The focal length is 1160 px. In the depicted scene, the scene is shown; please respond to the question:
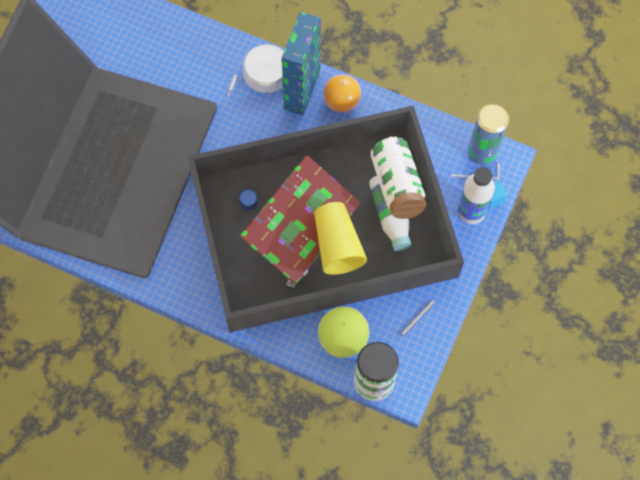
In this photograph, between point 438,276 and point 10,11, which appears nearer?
point 438,276

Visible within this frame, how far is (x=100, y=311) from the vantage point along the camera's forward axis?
2.761m

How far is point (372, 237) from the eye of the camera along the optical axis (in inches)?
78.25

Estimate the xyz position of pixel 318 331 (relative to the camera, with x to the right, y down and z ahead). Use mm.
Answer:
(-2, 149, 1879)

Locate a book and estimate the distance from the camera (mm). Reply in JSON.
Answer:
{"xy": [295, 219], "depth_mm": 1920}

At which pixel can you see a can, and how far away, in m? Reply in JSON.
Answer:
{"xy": [263, 68], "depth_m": 2.073}

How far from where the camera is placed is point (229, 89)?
6.855 feet

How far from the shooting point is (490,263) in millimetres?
2814

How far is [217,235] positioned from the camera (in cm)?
198.7

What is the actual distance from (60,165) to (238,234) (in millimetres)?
339

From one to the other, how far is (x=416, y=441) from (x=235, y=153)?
978mm

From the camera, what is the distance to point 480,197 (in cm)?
190.2

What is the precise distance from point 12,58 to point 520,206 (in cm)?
140.8

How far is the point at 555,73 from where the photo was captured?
3.014m

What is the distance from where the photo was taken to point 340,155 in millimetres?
2045

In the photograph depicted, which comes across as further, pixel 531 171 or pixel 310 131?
pixel 531 171

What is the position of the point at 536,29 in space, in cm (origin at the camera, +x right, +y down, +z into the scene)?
(57.4, -55.8, 306.3)

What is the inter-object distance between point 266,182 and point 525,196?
41.34 inches

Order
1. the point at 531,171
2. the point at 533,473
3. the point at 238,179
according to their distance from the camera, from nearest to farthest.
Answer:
the point at 238,179
the point at 533,473
the point at 531,171
